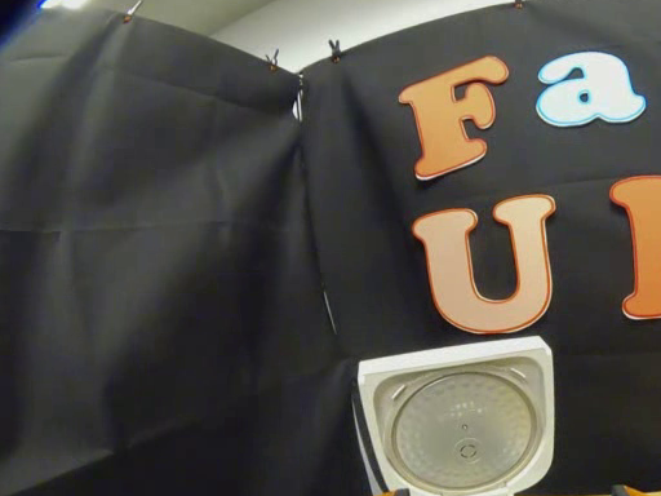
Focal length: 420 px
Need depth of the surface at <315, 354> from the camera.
102.3 centimetres, roughly.
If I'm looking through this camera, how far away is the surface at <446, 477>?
45.7 centimetres, roughly.
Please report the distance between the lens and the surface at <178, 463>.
I'd say 63.3 centimetres.
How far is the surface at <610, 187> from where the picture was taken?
Approximately 66.1 centimetres.
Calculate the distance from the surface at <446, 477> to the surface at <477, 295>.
~48.7 centimetres
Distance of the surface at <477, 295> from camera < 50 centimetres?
no
